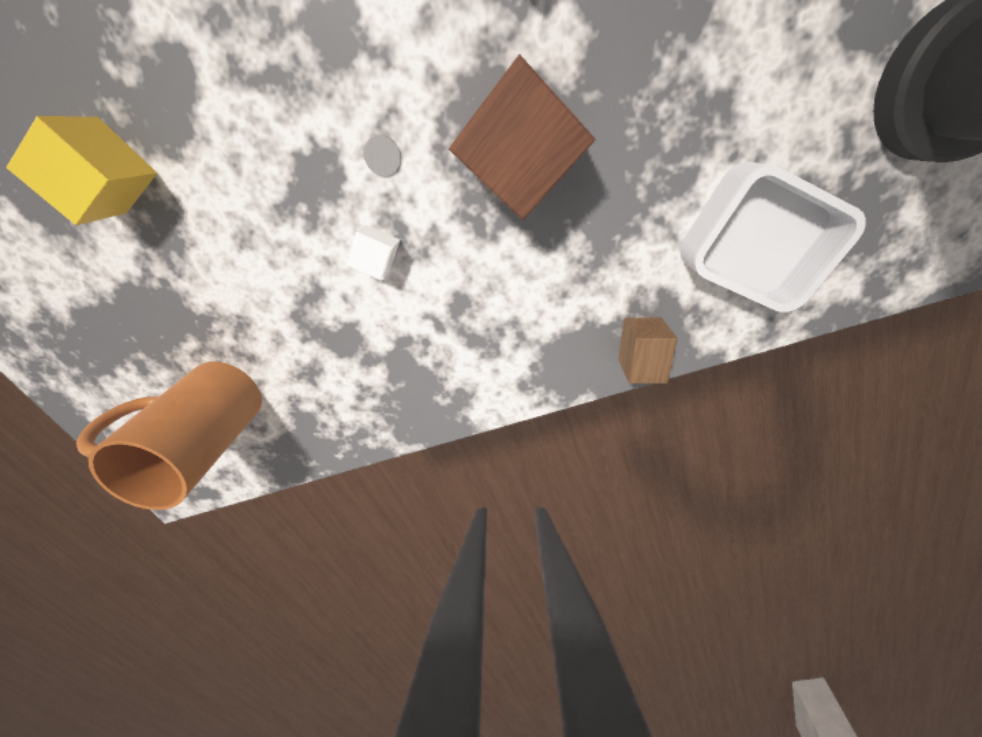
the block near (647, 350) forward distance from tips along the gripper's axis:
182 mm
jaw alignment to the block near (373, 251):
92 mm left and 77 mm up
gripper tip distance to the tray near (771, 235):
292 mm
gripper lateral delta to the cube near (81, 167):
259 mm left
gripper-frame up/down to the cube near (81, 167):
128 mm up
